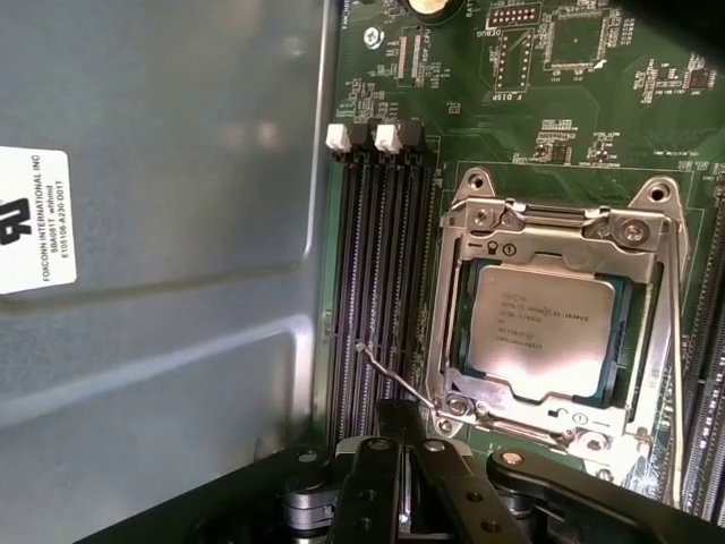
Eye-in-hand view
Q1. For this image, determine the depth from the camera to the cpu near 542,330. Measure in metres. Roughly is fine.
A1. Around 0.15 metres.

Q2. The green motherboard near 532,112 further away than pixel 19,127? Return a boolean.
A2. true

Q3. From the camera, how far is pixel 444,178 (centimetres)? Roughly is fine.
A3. About 16 centimetres.

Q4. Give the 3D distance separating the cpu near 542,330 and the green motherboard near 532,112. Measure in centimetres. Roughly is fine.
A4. Estimated: 7 centimetres.

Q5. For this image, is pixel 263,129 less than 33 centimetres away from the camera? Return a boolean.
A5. true

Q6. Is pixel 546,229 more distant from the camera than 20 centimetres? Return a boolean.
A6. false

